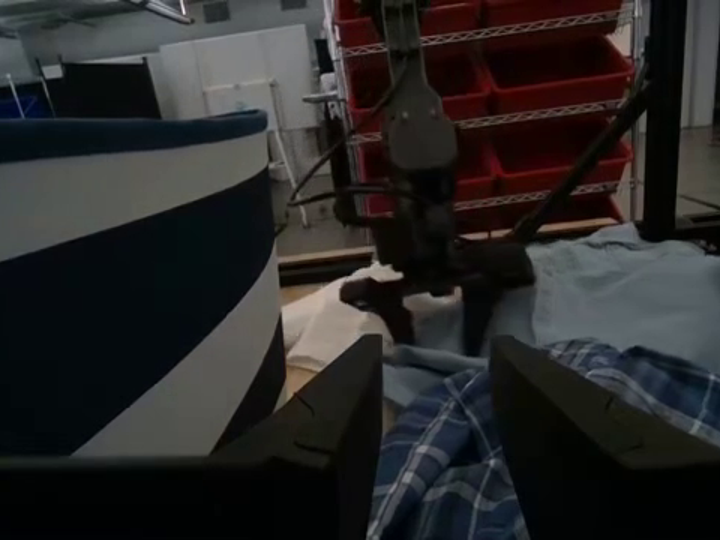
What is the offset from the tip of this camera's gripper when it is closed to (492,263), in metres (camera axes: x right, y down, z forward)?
(0.101, -0.026, 0.322)

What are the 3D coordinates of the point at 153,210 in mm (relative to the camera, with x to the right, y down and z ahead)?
(-75, -22, 184)

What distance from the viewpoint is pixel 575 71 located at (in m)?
1.988

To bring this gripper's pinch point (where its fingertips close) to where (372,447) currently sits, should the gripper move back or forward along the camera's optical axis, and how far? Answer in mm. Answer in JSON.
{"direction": "back", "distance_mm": 22}

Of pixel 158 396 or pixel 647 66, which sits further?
pixel 647 66

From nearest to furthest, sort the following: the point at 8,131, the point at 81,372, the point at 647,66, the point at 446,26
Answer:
the point at 8,131
the point at 81,372
the point at 647,66
the point at 446,26

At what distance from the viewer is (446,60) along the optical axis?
1993 mm

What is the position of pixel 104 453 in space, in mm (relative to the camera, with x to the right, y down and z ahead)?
(-88, 64, 174)

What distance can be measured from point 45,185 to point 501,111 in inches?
80.28

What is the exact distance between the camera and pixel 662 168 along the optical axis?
689mm

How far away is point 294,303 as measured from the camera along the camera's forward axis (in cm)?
68.1

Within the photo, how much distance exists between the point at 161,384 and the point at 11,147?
0.349ft

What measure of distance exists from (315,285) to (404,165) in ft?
1.381

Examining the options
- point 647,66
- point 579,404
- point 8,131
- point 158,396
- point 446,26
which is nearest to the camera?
point 579,404

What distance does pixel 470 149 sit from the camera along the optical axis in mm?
2043

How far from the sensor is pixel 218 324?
241 mm

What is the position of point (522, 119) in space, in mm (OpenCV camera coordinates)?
(667, -617, 1942)

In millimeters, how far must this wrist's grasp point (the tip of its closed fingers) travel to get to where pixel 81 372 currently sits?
122

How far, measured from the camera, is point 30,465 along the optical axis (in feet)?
0.120

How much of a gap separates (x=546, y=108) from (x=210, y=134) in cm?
200.4

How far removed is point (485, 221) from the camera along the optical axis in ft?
6.687

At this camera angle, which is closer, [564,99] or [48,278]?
[48,278]

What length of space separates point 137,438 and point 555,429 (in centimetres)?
16.9

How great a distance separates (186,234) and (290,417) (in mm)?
156

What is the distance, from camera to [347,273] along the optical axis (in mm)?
832

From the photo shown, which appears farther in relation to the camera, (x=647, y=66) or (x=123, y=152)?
(x=647, y=66)

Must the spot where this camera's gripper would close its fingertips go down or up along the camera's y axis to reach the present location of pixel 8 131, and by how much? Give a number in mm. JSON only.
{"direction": "up", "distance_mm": 55}
